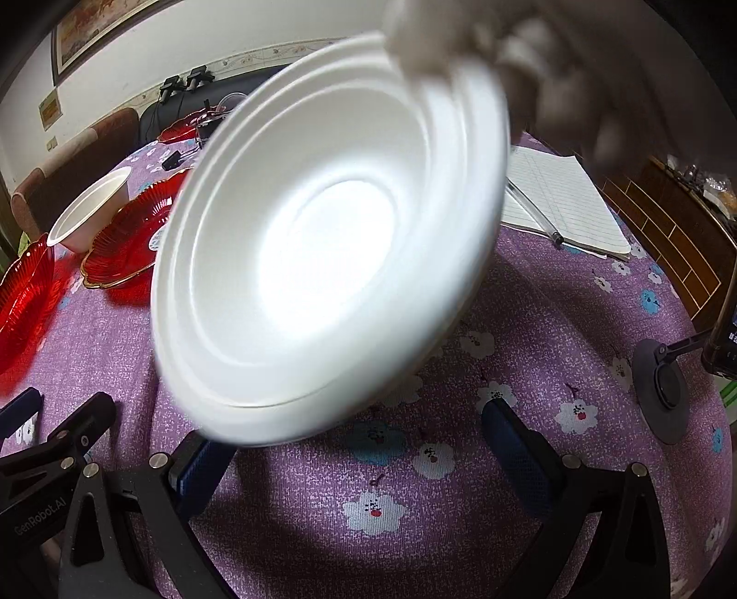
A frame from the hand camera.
[request] Determine whether the surface at (357, 523) is located at a distance greater than 7 in from the camera.
[reply] no
[request] Measure the straight-line distance from the surface at (535, 177) to the surface at (155, 433). No need to be exact. Use a full sentence.
[reply] The vector from the surface at (535, 177) to the surface at (155, 433) has a length of 15 in.
[request] How far away from the viewer does the surface at (535, 177) sit? No need to be exact. Use a full sentence.
[reply] The surface at (535, 177) sits 9 in from the camera.
